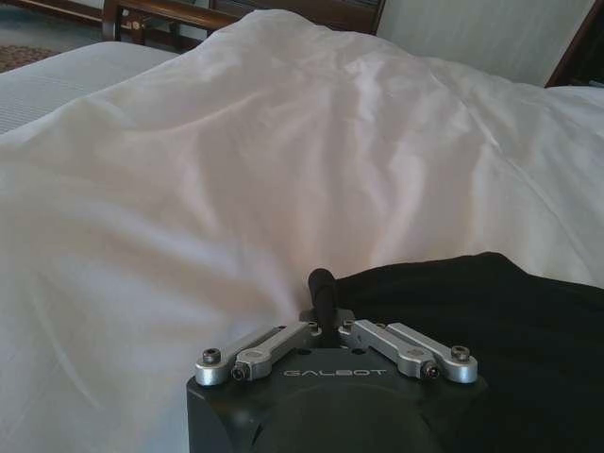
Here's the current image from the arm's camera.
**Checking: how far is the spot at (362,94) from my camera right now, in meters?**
0.600

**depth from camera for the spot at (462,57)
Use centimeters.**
302.4

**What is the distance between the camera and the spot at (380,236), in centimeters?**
28.5

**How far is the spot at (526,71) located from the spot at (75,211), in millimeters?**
3730

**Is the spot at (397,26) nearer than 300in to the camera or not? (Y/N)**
Y

